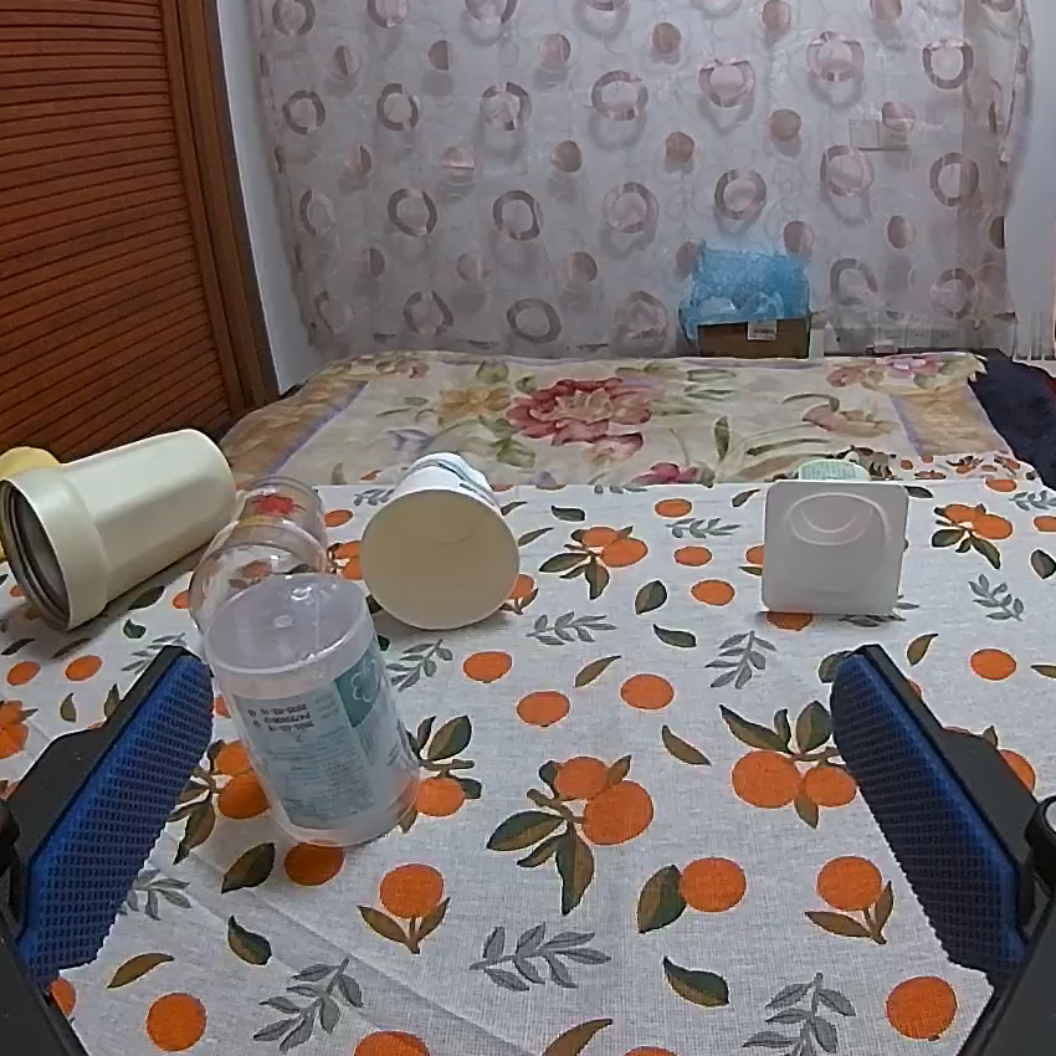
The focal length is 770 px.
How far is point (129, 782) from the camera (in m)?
0.081
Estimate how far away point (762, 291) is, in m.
1.989
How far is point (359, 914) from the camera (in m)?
0.204
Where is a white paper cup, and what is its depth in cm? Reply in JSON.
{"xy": [439, 555], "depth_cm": 33.7}
